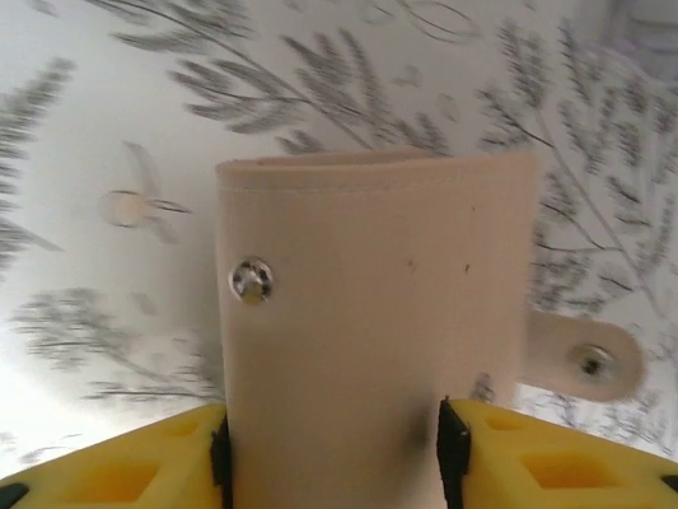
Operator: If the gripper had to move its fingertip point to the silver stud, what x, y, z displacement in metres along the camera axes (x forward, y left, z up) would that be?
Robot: (-0.018, 0.014, 0.029)
